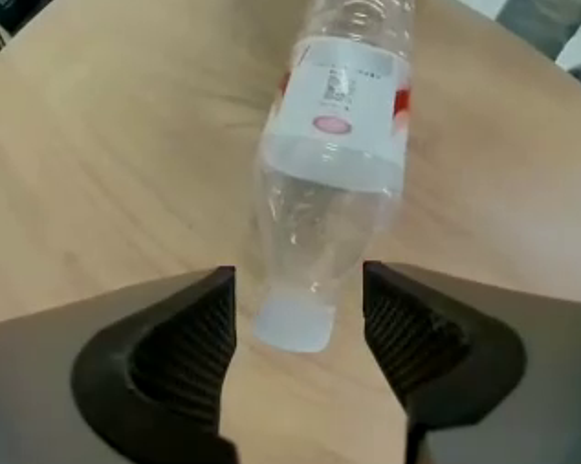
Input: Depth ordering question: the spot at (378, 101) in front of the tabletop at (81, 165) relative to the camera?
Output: yes
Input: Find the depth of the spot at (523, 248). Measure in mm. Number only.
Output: 148
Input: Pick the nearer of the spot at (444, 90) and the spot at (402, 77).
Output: spot at (402, 77)
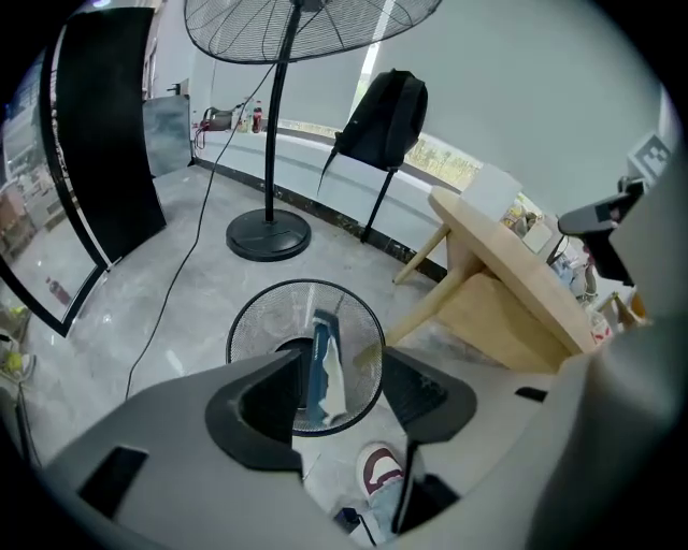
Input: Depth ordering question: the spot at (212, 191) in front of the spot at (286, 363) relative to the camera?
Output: no
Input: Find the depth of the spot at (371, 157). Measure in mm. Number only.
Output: 604
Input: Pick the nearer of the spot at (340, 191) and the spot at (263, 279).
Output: spot at (263, 279)
